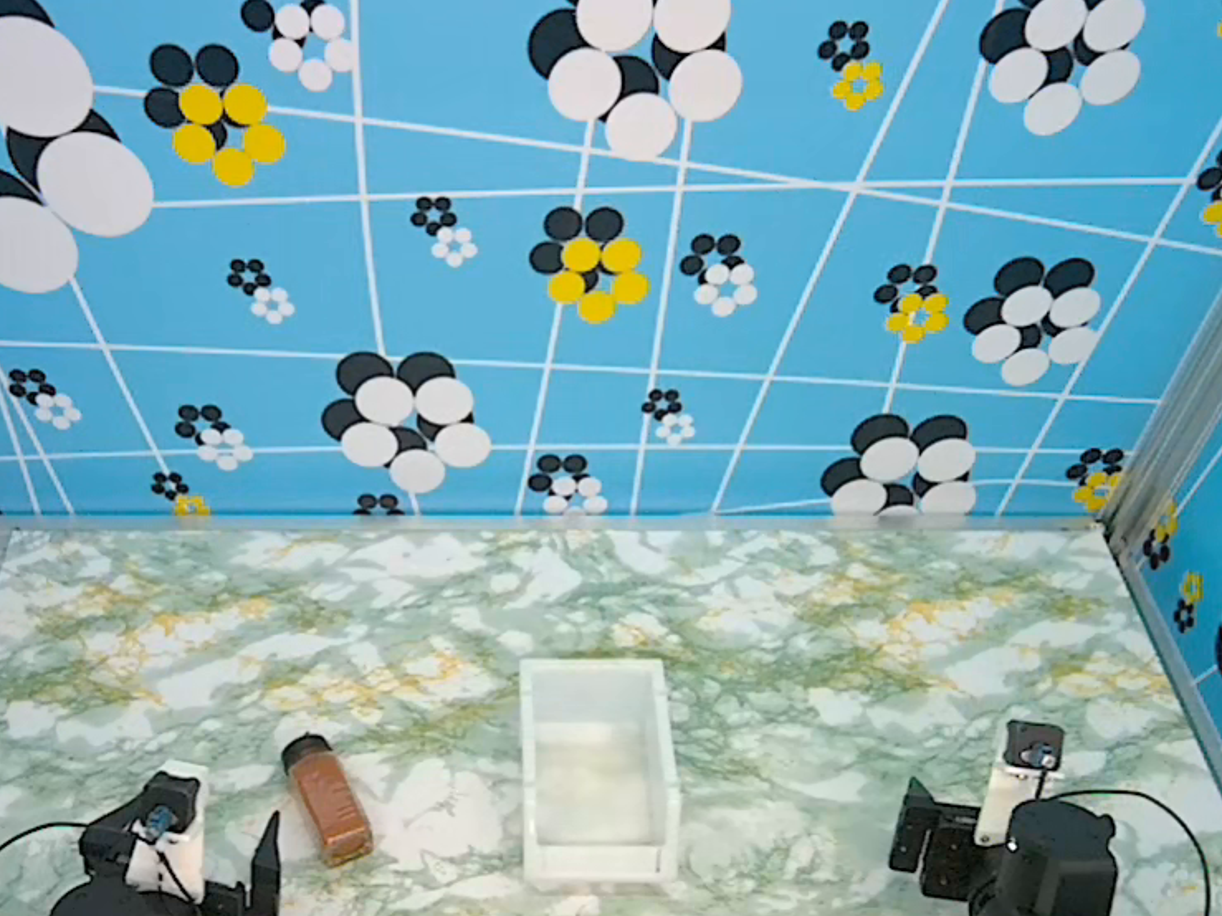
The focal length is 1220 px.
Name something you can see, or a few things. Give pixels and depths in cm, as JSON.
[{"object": "brown spice jar", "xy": [334, 809], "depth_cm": 97.4}]
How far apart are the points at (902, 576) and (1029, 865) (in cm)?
49.3
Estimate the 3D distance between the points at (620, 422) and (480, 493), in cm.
16.2
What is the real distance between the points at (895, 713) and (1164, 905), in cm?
25.4
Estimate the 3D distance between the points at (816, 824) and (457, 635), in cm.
36.0
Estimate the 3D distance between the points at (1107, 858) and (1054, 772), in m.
0.09
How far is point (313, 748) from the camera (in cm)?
102.3
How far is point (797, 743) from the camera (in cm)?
106.3
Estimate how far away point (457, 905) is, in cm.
96.8
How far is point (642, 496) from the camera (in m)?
1.25
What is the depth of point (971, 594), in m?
1.17
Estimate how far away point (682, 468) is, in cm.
121.6
